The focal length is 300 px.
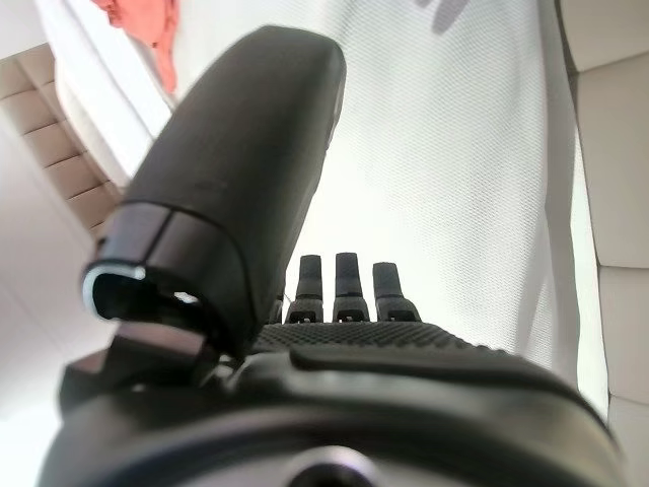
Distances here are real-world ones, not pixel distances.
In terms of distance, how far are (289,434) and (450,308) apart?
36.5 cm

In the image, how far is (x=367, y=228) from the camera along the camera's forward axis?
1.191 ft

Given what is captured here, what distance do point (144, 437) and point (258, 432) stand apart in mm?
16

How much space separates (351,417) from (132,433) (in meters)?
0.032

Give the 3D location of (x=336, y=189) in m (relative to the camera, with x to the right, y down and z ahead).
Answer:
(0.043, -0.062, 0.359)

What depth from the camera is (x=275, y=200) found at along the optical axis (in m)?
0.060

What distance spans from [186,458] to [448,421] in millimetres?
38

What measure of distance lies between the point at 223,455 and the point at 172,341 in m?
0.018

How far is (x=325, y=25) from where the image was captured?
0.913ft

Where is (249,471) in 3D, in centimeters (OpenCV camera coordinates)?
(-0.7, 3.2, 4.4)

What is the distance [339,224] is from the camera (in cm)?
38.6

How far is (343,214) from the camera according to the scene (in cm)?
37.3

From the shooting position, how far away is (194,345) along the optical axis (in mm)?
49

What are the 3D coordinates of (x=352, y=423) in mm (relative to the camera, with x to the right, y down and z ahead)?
(8, 27, 46)

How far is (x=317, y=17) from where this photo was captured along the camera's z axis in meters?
0.280

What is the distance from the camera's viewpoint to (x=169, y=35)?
435 mm

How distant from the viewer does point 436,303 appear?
0.367m
